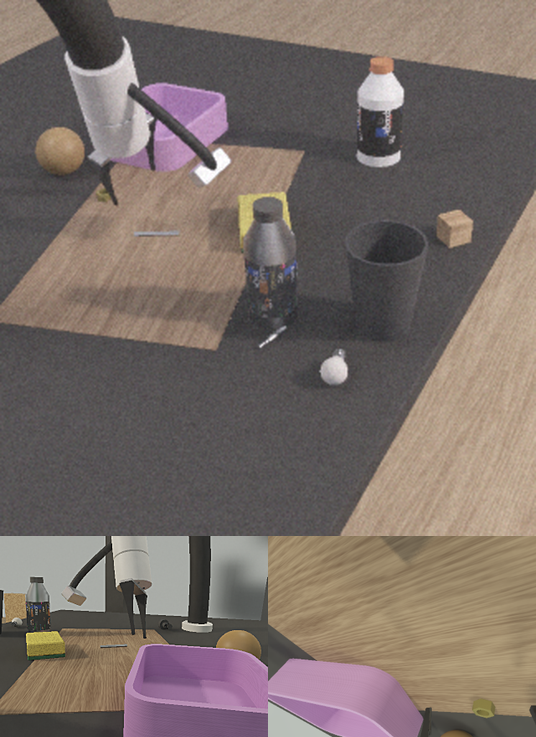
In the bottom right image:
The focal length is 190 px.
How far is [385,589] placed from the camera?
129mm

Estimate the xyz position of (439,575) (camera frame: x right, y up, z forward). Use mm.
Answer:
(21, 32, 105)

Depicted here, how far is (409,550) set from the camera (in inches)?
4.09

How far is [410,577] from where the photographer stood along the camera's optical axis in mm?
115

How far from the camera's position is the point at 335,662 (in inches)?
9.40

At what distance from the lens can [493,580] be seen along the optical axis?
0.308ft

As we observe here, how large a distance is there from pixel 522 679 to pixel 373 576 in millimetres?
128

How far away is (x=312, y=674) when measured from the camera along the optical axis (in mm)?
239

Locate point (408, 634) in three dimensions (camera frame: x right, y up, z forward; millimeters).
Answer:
(6, 1, 150)

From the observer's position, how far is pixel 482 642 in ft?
0.407

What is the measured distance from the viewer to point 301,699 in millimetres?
218

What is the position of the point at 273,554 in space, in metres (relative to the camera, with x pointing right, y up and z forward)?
(-0.079, 0.051, 0.149)

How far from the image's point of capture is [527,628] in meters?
0.102

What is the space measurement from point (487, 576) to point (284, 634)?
0.713ft
